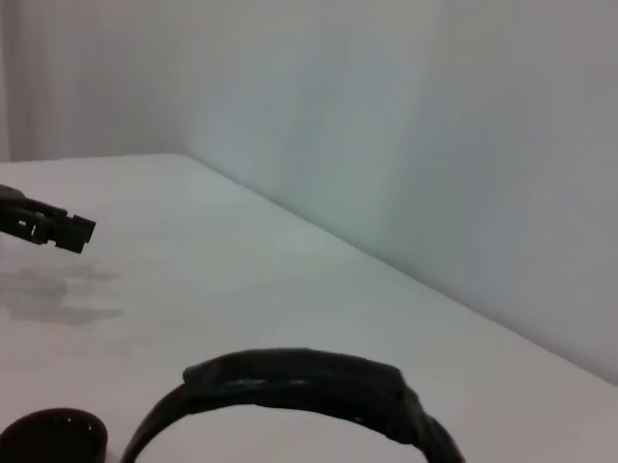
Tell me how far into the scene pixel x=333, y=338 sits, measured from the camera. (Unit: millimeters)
482mm
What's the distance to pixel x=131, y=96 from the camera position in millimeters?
1018mm
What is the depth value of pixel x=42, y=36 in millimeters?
1264mm
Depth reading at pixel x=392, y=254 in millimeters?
643mm
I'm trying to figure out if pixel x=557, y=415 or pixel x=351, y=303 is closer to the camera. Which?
pixel x=557, y=415
